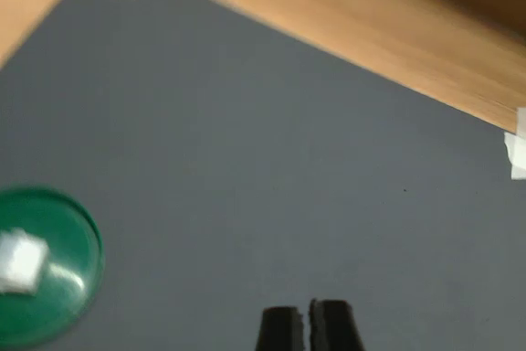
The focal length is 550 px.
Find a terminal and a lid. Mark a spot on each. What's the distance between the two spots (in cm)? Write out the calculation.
Terminal: pixel (19, 262), depth ≈ 29.5 cm
Lid: pixel (66, 296), depth ≈ 30.0 cm
Difference across the image ≈ 3.0 cm
Depth difference = 30.0 − 29.5 = 0.5 cm
Straight-line distance = √(difference across the image² + depth difference²) = √(3.0² + 0.5²) = 3.0 cm
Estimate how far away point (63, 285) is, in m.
0.302
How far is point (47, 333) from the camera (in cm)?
28.9
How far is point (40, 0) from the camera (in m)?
0.400
